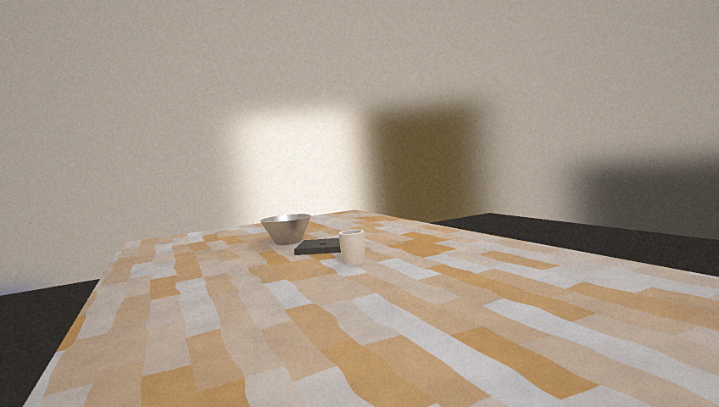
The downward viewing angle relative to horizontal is 6°.
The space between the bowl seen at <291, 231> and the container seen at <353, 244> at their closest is 20.3 centimeters.
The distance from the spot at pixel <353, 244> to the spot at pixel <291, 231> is 25.8 centimeters.
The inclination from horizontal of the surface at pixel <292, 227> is 63°.
